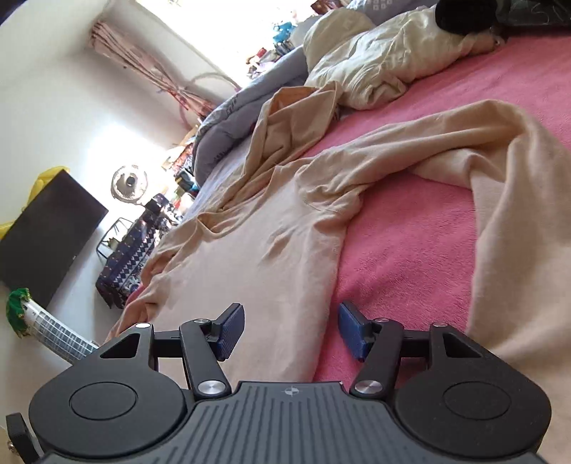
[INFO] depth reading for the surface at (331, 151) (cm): 25.5
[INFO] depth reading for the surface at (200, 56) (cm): 194.9
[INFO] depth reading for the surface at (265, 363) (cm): 15.5
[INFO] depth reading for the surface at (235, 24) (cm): 218.8
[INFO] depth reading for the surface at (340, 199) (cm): 20.2
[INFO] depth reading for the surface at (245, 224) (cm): 36.1
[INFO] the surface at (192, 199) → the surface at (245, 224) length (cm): 168.2
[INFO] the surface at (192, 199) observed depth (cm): 187.0
